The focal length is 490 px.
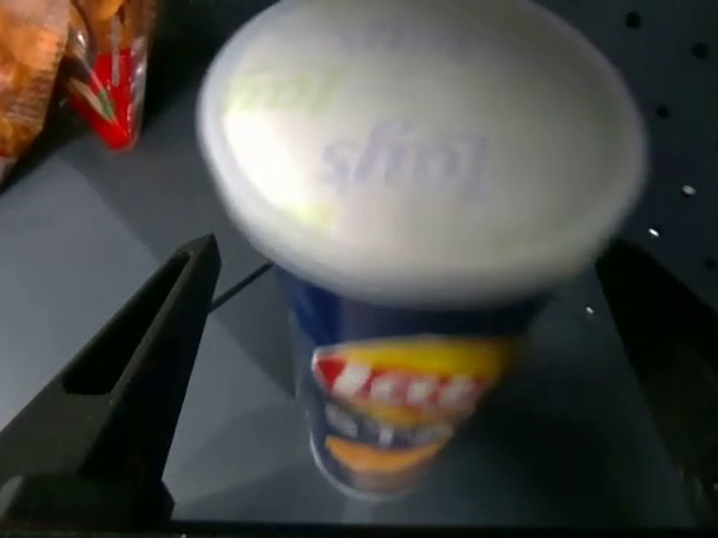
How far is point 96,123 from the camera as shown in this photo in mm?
365

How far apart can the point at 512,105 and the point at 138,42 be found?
0.352 m

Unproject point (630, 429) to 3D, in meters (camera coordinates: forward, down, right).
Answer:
(0.255, 0.085, 0.143)

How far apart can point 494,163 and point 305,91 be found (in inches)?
1.14

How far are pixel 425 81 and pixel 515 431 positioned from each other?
0.227 m

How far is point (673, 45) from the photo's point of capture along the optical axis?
172mm

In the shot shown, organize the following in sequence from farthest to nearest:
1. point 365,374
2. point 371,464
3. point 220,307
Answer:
point 220,307
point 371,464
point 365,374

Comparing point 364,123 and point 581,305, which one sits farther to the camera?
point 581,305

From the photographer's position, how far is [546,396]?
26.4 centimetres

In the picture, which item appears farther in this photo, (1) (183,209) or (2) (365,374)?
(1) (183,209)

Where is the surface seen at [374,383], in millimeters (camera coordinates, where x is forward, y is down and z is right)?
(91, 21, 3)

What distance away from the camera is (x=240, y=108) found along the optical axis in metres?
0.070

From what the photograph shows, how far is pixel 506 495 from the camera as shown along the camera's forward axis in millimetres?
237

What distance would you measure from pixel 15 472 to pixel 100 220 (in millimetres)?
302

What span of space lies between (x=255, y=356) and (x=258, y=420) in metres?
0.037

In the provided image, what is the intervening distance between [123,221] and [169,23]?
0.189 metres

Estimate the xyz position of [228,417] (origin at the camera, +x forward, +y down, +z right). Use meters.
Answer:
(0.260, 0.079, -0.069)

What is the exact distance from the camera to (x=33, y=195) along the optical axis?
34.3cm

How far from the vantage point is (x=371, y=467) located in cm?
16.8

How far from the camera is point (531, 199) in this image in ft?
0.199

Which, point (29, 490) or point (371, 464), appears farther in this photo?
point (371, 464)

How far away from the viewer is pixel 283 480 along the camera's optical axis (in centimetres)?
24.3

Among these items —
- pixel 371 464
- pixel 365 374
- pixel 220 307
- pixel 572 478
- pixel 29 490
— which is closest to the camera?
pixel 29 490
